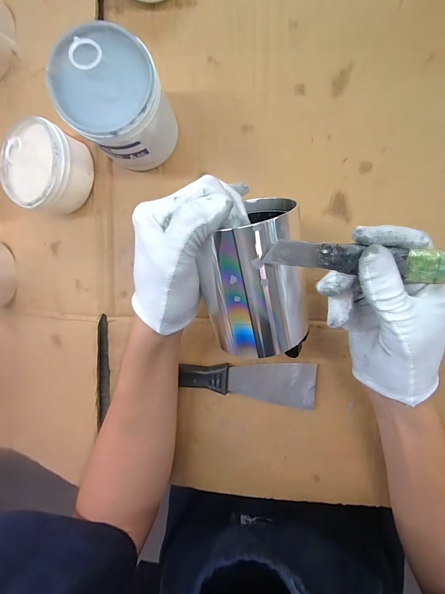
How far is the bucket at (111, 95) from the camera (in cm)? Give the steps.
Edge pixels: (82, 25), (139, 171)
Physical size ≈ 14.4 cm
Apparent size = √((139 - 82)² + (171 - 25)²) = 157 px
Focal length ≈ 280 px
Depth = focal length × physical size / apparent size = 280 × 14.4 / 157 = 25.7 cm
